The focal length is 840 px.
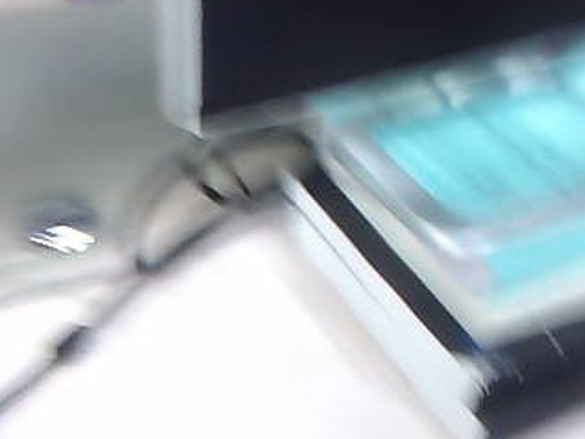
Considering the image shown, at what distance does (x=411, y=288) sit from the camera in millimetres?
457

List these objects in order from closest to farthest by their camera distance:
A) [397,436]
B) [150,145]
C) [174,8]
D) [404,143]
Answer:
[174,8] < [397,436] < [404,143] < [150,145]

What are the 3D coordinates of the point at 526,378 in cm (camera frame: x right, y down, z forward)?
(12.1, 8.3, 43.3)

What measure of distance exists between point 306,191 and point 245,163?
0.078m

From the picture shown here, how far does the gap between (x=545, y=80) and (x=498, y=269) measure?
197 millimetres

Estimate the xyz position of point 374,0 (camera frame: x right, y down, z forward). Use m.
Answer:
(0.035, -0.093, 0.359)

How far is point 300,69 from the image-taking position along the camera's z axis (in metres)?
0.361

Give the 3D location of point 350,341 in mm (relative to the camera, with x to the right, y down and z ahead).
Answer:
(34, 72, 493)

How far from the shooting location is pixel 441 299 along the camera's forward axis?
0.445m

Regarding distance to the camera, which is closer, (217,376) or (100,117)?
(217,376)

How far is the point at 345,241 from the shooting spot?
493mm

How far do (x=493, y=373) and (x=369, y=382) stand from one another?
2.99 inches

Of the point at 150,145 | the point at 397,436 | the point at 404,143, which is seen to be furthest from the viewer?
the point at 150,145

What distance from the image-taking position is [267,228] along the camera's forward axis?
0.572 m

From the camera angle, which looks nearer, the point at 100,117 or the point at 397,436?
the point at 397,436

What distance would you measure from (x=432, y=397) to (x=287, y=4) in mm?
228

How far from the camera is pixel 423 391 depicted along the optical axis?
458mm

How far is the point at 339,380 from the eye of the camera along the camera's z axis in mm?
469

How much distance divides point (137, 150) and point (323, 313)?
0.531 feet

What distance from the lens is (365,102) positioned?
1.703 ft

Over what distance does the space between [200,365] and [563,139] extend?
253 mm

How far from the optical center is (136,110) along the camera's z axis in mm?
530
